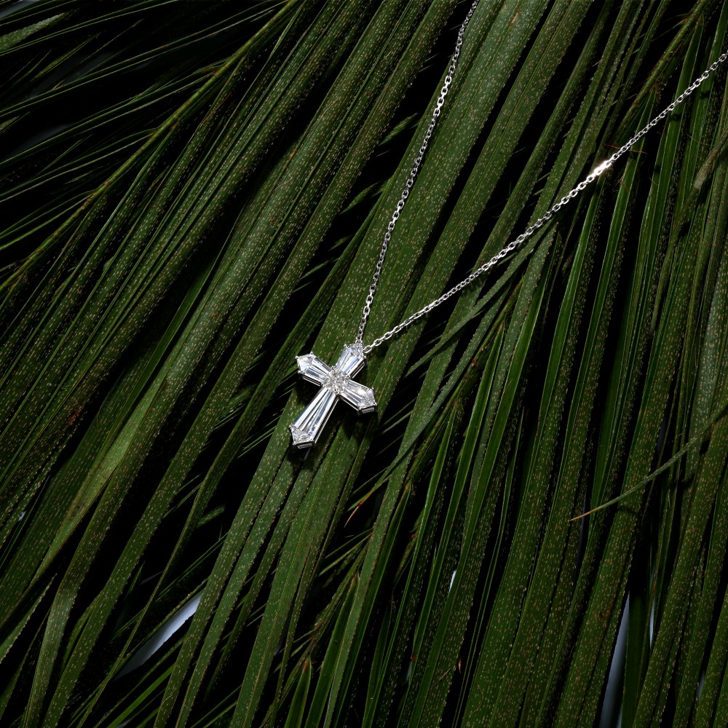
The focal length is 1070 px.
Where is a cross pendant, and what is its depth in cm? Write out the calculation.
Pixel: (330, 392)
Opposite edges: (295, 445), (361, 343)
Size in the image = √((361 - 295)² + (445 - 343)²) = 121 px
Actual size ≈ 2.1 cm
Depth = focal length × actual size / size in the image = 1070 × 2.1 / 121 = 18.6 cm
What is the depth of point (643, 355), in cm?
18.9
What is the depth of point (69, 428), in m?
0.189
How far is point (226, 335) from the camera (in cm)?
18.9
